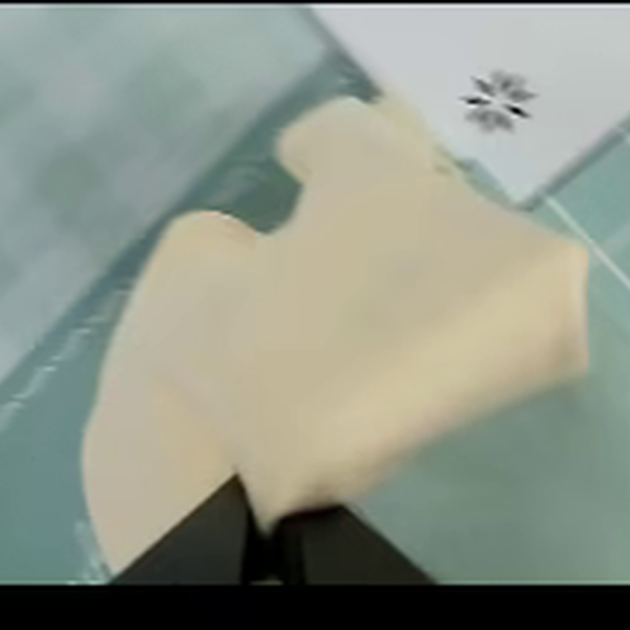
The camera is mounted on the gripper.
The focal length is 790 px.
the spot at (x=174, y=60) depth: 51.7cm
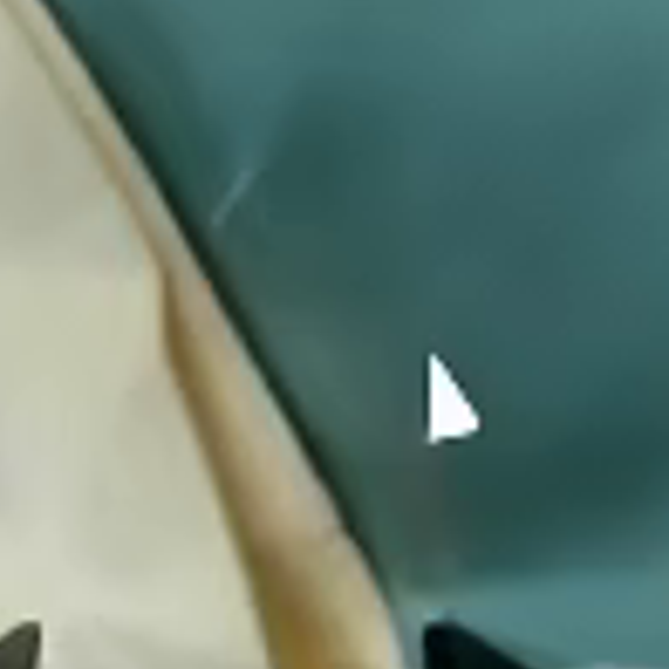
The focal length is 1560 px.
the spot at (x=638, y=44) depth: 13.7cm
